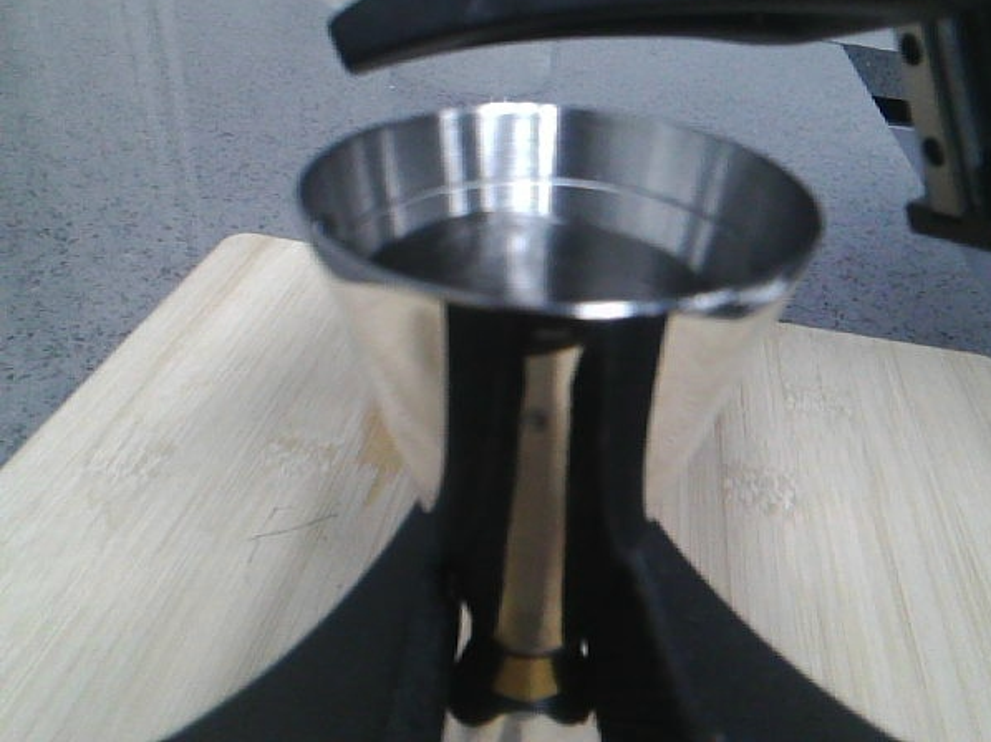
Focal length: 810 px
Query: What vertical offset, in the gripper frame, lies between the jigger and the gripper's approach axis? Measure in centimetres. No need to be exact.
Result: up 4 cm
Query: Give me the range from the camera to the jigger. Measure in centimetres. No need to be exact.
Result: 9 cm
